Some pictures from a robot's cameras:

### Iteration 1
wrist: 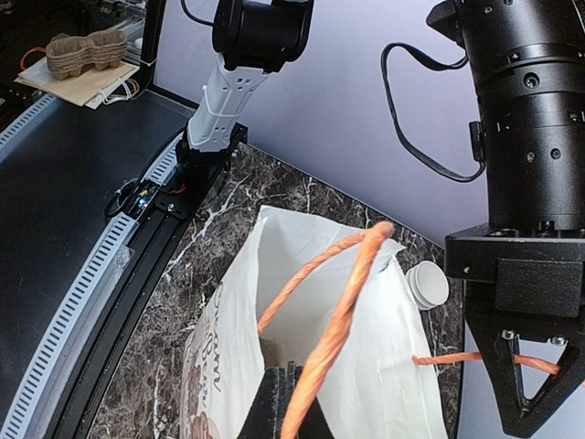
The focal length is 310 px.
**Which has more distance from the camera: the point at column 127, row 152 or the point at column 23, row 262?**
The point at column 127, row 152.

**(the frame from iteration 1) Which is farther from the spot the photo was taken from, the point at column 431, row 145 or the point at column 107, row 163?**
The point at column 431, row 145.

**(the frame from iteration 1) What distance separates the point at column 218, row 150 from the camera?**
0.488 metres.


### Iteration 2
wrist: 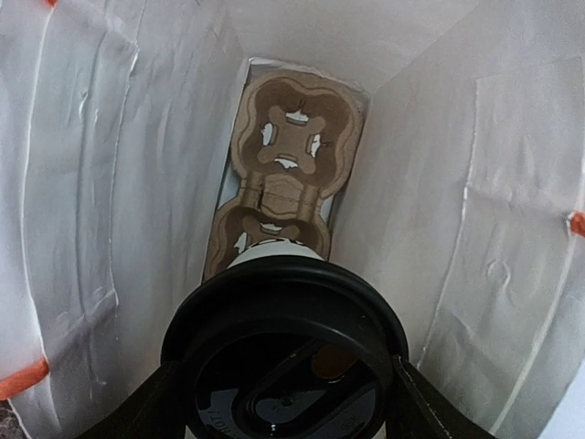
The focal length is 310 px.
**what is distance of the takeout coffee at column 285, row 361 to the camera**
0.085 metres.

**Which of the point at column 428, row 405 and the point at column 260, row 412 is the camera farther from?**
The point at column 260, row 412.

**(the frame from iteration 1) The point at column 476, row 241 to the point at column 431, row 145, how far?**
0.652 metres.

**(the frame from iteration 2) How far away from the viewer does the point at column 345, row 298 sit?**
0.092 metres.

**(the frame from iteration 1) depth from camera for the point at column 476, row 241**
0.080 metres.

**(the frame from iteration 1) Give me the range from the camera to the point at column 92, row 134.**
0.572 metres.

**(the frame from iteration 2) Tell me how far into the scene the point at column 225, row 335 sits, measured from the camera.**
0.078 metres.

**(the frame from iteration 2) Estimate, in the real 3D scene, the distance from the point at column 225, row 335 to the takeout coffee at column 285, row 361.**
0.021 metres.

